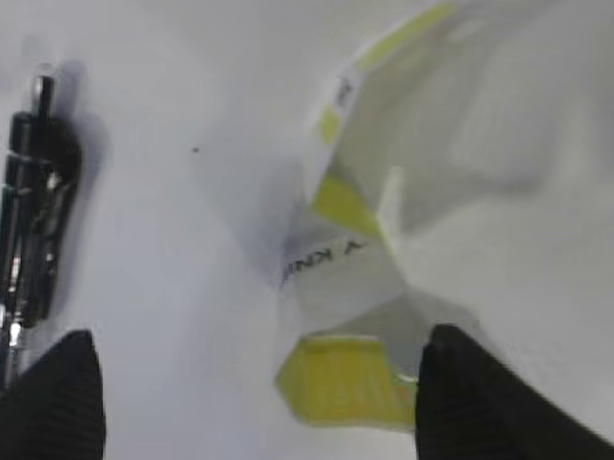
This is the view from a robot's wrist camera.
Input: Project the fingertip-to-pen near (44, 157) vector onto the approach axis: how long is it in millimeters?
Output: 39
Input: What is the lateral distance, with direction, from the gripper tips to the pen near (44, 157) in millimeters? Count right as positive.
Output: -45
